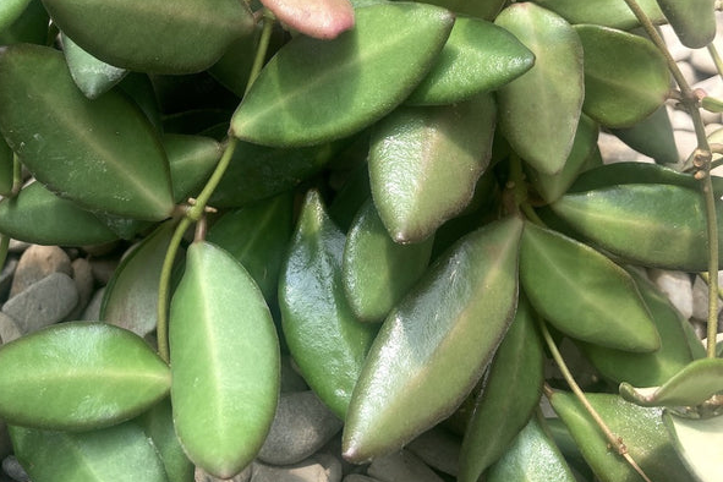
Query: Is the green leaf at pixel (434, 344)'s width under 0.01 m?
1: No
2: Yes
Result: 1
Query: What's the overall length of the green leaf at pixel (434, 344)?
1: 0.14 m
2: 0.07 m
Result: 2
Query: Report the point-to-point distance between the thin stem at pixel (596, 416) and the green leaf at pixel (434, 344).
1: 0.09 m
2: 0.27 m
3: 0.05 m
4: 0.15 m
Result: 3
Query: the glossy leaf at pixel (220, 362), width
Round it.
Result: 0.02 m
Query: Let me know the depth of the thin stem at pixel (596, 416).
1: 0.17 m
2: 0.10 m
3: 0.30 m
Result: 3
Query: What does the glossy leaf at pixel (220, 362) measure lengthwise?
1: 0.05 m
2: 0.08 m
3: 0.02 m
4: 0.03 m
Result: 1
